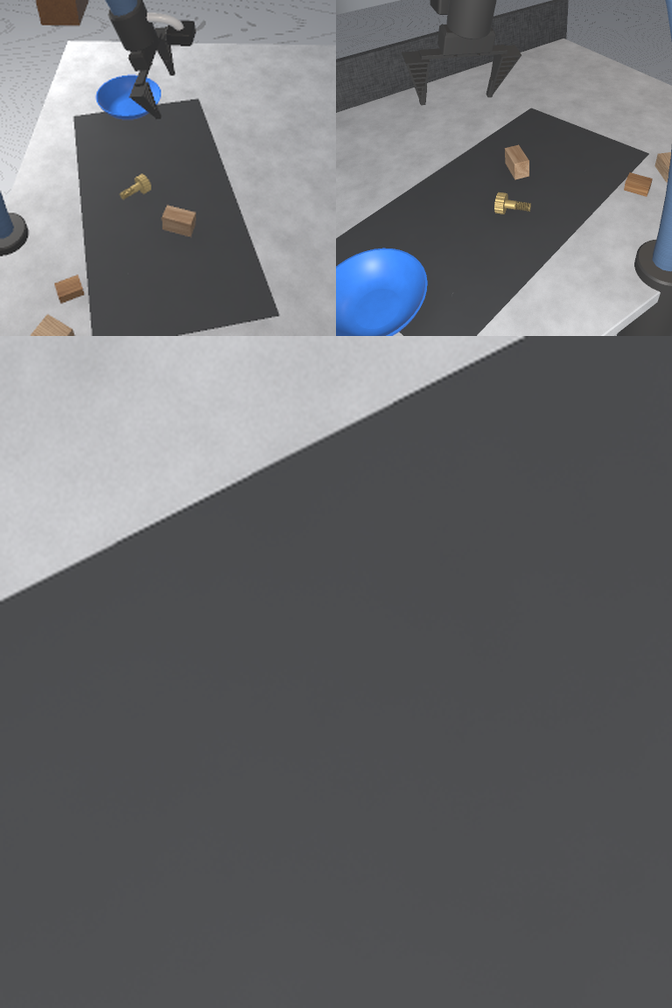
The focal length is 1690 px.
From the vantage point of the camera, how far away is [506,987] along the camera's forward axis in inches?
13.86

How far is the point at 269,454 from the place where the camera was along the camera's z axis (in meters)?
0.372

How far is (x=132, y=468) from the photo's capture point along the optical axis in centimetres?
38.1

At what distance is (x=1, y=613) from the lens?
38.8cm

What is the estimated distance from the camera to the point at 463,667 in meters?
0.356

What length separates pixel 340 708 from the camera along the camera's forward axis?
0.364 meters
